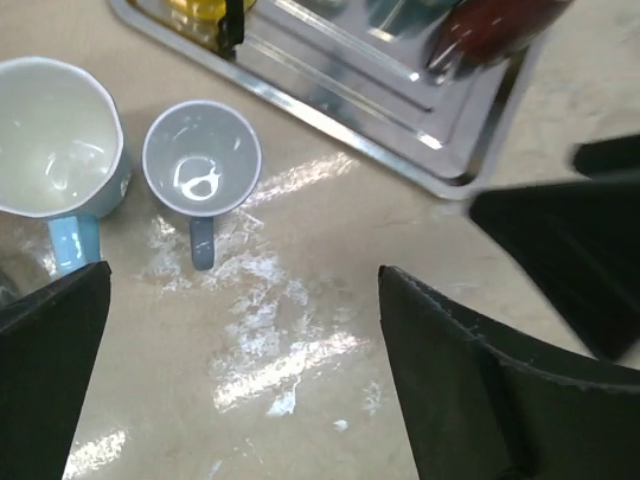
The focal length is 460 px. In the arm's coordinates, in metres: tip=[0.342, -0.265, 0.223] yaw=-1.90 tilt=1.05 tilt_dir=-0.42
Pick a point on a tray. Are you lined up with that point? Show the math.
Tray: pixel (285, 101)
Spot straight below the gripper: (210, 284)
Gap right in the picture ≈ 0.054 m
Gap up in the picture ≈ 0.141 m
Picture right, in the arm's axes = (cos(yaw), sin(yaw)) = (cos(-1.90), sin(-1.90)) = (-0.323, -0.946)
Picture up, in the arm's axes = (-sin(yaw), cos(yaw)) = (0.946, -0.323)
Move = gap right · picture right + gap up · picture up = 0.054 · (-0.323, -0.946) + 0.141 · (0.946, -0.323) = (0.116, -0.097) m
Goal = tip + move = (0.342, -0.265) + (0.116, -0.097) = (0.458, -0.362) m
Length of the move = √(0.116² + (-0.097)²) = 0.151 m
Lined up (within 0.02 m)? 0.151 ≥ 0.02, so no
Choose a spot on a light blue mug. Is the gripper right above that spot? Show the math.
Light blue mug: pixel (36, 136)
Spot straight below the gripper: (210, 284)
Gap right in the picture ≈ -0.111 m
Gap up in the picture ≈ 0.087 m
Picture right, in the arm's axes = (cos(yaw), sin(yaw)) = (cos(-1.90), sin(-1.90)) = (-0.323, -0.946)
Picture up, in the arm's axes = (-sin(yaw), cos(yaw)) = (0.946, -0.323)
Move = gap right · picture right + gap up · picture up = -0.111 · (-0.323, -0.946) + 0.087 · (0.946, -0.323) = (0.118, 0.077) m
Goal = tip + move = (0.342, -0.265) + (0.118, 0.077) = (0.460, -0.188) m
Length of the move = √(0.118² + 0.077²) = 0.141 m
Lined up (within 0.02 m)? 0.141 ≥ 0.02, so no
